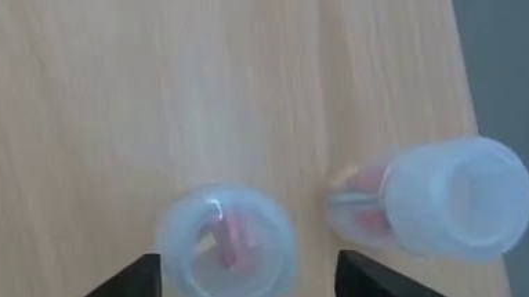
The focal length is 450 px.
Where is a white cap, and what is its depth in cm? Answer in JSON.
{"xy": [459, 195], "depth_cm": 18.5}
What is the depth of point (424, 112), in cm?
34.3
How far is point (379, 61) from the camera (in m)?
0.34
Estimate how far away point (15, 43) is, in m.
0.29
